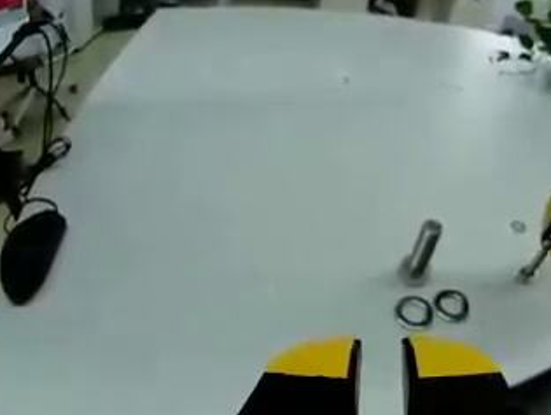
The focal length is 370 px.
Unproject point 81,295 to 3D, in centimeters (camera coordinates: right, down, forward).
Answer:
(-19.1, 8.4, 31.6)

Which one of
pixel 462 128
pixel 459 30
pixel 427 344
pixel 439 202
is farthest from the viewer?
pixel 459 30

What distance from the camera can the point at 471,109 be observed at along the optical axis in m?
0.617

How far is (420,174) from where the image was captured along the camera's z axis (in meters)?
0.457

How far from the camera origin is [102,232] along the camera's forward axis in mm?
374

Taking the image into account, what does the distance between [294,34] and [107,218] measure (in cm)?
70.2

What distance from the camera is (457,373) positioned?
8.2 centimetres

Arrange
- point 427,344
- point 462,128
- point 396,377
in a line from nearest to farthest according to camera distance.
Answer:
point 427,344
point 396,377
point 462,128

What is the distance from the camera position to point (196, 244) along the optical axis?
1.207 feet

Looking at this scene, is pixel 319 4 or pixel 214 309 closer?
pixel 214 309

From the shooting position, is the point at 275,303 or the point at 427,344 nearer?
the point at 427,344

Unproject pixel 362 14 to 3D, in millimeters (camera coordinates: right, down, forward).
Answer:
(269, -648, 1108)

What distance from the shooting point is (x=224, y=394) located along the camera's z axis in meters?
0.258

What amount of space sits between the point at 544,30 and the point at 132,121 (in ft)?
3.311

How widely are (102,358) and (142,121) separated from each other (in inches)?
14.37

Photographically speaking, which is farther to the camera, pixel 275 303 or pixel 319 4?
pixel 319 4

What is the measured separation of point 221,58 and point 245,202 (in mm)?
442

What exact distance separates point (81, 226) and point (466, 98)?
2.307ft

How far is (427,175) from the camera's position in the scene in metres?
0.454

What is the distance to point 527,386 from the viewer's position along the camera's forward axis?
243 mm

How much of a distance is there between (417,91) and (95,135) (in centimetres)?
57.7

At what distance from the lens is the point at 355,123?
0.550 m

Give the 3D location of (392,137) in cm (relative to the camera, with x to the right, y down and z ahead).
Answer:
(17.2, -10.4, 52.4)
